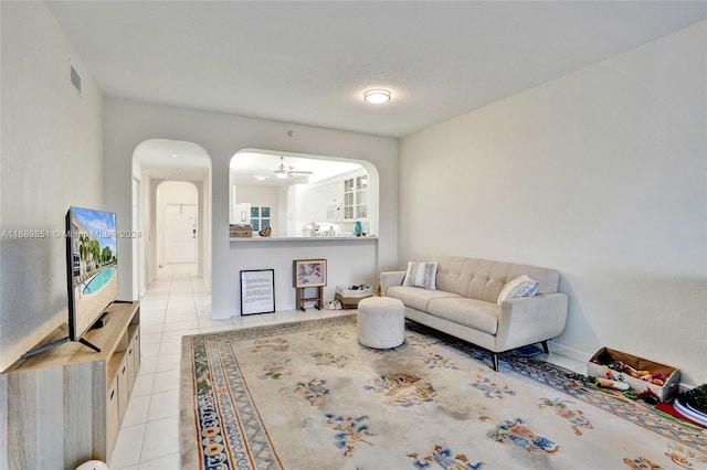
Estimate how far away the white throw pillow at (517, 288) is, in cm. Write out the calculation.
Edge pixels: (498, 296), (538, 284)
Real span ≈ 37.6 cm
Span in pixels = sqrt((538 - 498)^2 + (296 - 284)^2) = 42 px
Focal length ≈ 340 px
Depth = focal length * real span / span in pixels = 340 * 37.6 / 42 = 304.4 cm
